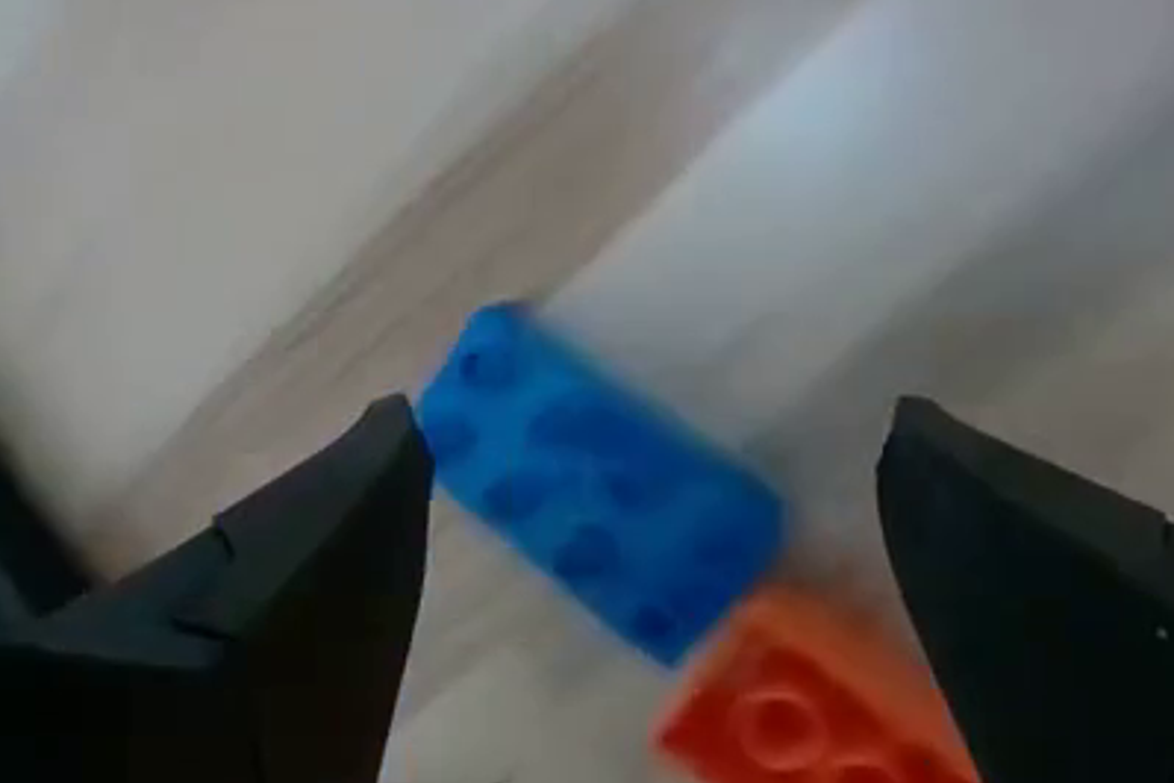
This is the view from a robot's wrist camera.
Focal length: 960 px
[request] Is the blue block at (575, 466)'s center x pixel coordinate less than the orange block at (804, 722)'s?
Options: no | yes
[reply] yes
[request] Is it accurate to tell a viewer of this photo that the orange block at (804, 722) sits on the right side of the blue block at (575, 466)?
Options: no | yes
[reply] yes
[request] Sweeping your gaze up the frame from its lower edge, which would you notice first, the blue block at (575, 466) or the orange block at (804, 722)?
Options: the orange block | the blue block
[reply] the orange block
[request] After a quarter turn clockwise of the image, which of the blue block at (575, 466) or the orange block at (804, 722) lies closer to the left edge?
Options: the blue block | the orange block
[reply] the orange block
